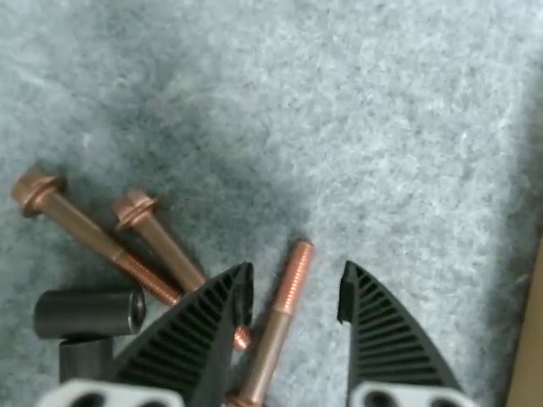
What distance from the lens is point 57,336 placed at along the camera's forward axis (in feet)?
0.438

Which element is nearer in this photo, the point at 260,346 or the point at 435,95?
the point at 260,346

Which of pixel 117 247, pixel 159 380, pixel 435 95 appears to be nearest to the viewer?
pixel 159 380

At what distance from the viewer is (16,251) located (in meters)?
0.149

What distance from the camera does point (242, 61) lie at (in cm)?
16.7

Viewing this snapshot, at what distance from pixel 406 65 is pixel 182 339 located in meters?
0.150

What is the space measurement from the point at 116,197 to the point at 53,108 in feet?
0.148

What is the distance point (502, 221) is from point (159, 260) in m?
0.146

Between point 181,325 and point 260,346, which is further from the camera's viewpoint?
point 260,346

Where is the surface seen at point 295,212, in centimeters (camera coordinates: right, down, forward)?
(0.6, 0.4, 16.0)

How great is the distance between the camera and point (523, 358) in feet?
0.499

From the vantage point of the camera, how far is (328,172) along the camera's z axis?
0.536ft

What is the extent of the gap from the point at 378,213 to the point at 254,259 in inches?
2.20

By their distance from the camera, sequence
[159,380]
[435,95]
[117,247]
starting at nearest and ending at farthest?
[159,380]
[117,247]
[435,95]

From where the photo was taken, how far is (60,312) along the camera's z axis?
133mm

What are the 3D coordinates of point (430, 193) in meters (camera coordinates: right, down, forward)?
(0.064, -0.004, 0.166)

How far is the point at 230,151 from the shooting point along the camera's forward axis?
6.34 inches

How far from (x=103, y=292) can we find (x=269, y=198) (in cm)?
7.2

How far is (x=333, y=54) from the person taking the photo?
172 millimetres

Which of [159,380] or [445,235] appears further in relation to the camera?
[445,235]

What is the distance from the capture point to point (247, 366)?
0.149m

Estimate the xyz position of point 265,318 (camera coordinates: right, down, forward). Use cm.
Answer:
(-0.7, 4.6, 15.3)

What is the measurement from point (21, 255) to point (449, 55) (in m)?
0.201
